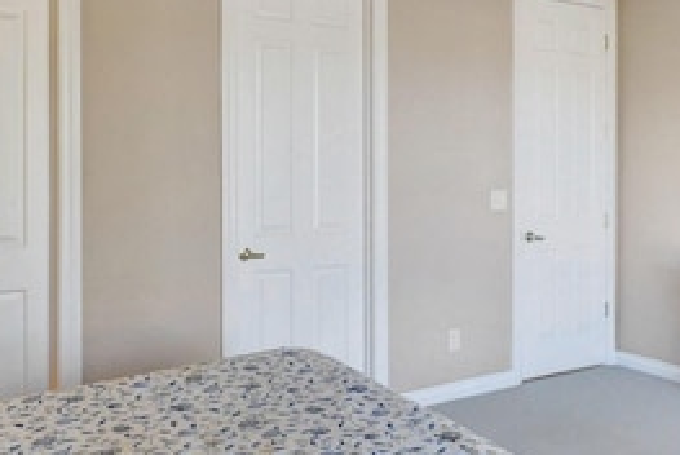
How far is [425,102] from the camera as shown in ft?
11.9

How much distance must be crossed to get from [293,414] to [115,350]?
1.34 m

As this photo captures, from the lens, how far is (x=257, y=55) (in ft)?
10.4

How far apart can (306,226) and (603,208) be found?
2146mm

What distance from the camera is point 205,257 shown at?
10.1ft

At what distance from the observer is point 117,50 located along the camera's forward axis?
9.18ft

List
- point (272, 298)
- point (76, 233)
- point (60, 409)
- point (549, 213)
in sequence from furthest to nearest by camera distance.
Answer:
point (549, 213) → point (272, 298) → point (76, 233) → point (60, 409)

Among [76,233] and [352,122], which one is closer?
[76,233]

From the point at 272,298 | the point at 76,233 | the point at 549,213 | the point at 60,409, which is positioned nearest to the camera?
the point at 60,409

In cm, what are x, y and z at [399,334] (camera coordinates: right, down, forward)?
(32, 54, 366)

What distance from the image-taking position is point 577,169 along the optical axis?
4.24 m

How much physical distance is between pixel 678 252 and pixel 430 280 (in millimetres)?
1634

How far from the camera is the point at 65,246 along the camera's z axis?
2.77 meters

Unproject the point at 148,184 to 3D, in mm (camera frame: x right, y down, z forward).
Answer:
(-803, -199, 2928)

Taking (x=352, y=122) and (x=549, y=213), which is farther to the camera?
(x=549, y=213)

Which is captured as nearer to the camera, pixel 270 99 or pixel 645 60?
pixel 270 99

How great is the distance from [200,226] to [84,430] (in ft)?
4.52

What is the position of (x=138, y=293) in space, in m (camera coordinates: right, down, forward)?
(-0.83, 0.25, 2.94)

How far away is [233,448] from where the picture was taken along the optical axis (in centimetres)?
164

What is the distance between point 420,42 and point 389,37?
205 mm

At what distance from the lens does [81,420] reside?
185 cm

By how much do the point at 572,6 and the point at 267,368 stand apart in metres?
3.12

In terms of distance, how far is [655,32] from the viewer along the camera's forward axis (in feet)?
13.5
